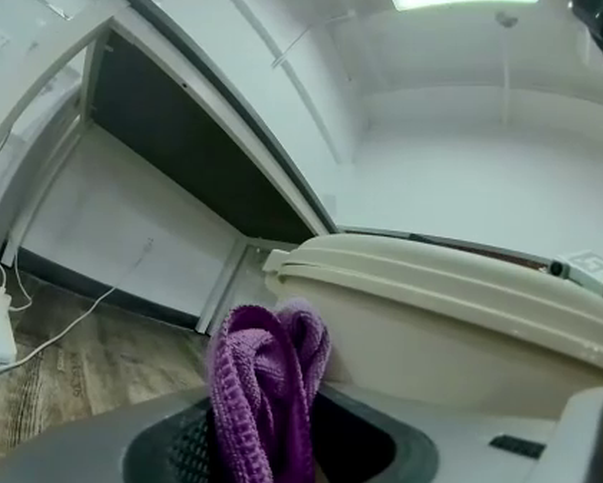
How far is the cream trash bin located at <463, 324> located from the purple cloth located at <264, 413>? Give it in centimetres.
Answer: ~9.7 centimetres
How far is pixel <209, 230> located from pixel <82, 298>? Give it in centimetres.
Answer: ~79.4 centimetres
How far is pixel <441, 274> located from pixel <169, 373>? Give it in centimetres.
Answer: ~76.8 centimetres
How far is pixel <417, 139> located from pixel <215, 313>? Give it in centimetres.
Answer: ~282.2 centimetres
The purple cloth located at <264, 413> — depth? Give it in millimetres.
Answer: The depth is 76 millimetres.
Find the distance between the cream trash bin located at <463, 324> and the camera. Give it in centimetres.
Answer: Roughly 8.1 centimetres from the viewpoint.
